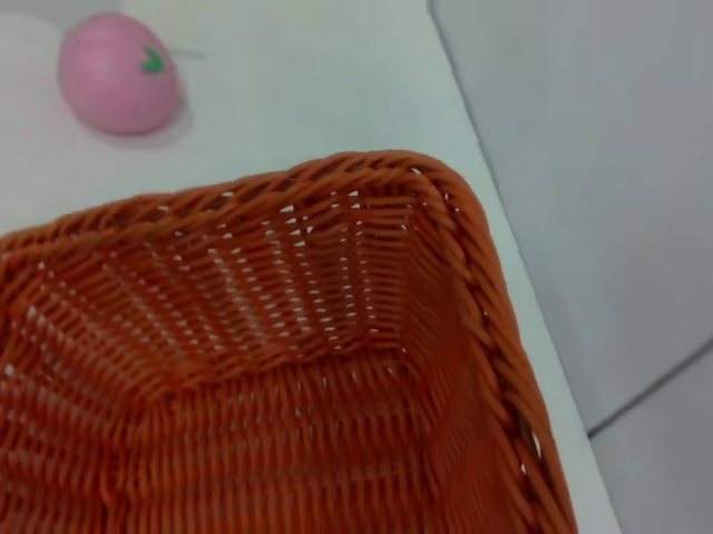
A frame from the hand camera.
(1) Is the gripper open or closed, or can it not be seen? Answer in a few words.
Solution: No gripper is visible
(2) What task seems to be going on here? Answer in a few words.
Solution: Perhaps putting an object into a container
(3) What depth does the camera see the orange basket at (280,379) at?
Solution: 36.0cm.
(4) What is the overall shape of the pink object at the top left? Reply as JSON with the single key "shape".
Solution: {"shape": "rounded"}
